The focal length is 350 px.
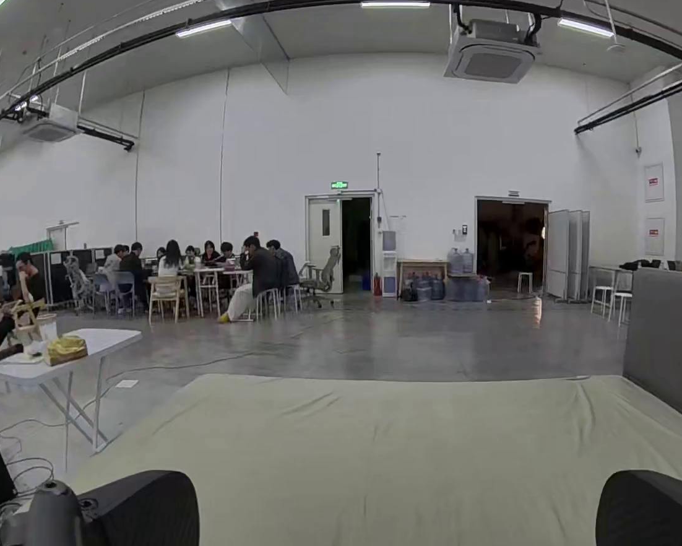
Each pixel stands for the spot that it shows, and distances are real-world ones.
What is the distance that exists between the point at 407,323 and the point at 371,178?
3.509m

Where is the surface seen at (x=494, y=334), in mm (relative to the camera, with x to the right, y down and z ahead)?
(1874, 749, 4002)

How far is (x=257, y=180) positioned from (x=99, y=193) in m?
4.628

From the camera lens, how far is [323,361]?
3.280m

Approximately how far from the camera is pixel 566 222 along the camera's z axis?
5.728 m

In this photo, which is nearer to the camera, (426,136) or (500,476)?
(500,476)

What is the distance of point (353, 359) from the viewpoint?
333.6 cm

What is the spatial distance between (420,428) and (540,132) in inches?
301.62

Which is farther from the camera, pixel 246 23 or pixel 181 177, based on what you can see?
pixel 181 177

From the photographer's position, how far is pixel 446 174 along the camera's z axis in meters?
6.836

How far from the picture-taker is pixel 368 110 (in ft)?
22.786

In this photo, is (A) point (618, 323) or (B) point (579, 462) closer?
(B) point (579, 462)

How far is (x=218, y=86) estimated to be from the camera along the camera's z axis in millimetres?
7332

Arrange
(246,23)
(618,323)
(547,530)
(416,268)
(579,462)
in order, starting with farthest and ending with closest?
1. (416,268)
2. (246,23)
3. (618,323)
4. (579,462)
5. (547,530)

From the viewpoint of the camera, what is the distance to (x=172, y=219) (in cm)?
766.7

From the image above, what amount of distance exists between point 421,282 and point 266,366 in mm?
3996

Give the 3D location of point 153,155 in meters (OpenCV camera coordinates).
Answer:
(-4.602, -2.882, 7.645)

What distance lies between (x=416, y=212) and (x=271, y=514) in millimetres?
6778

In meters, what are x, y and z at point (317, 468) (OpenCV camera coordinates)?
(-0.074, 0.509, 0.832)

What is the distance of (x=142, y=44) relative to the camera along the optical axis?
3.347 metres

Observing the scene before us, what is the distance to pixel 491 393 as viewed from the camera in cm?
123.1

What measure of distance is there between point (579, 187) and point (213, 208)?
8.073 metres

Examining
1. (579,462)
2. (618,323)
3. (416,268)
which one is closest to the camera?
(579,462)
